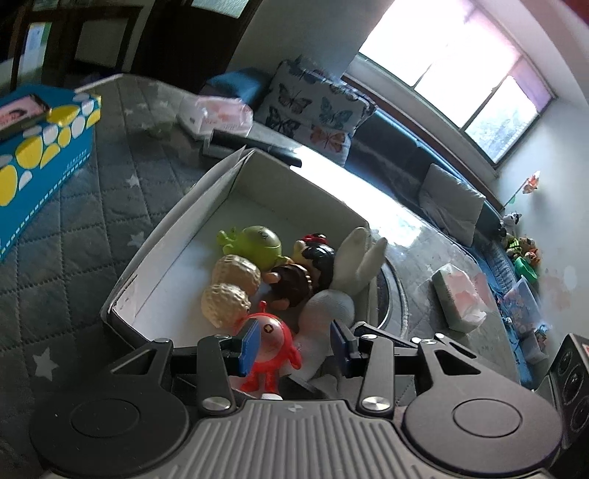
If this camera image were flipped horizontally twice, which side of the pink wipes pack at column 217, row 114 would the dark-haired doll at column 313, row 258 be on: right or left?
=> right
From the camera's view, does putting your hand on the left side of the white rabbit plush at column 350, row 273 and pushing move the white rabbit plush at column 350, row 273 toward the peanut toy at column 230, row 291?
=> no
Ranked by vertical place in the image, with rank 1 nearest the top edge, which of the pink wipes pack at column 217, row 114 or the green monster toy at column 258, row 245 has the lower-numbered rank?
=> the pink wipes pack
Listing the white rabbit plush at column 350, row 273 and the pink wipes pack at column 217, row 114 by position from left to right, someone accidentally reversed the order. Which ended up last, the pink wipes pack at column 217, row 114 or the white rabbit plush at column 350, row 273?
=> the pink wipes pack
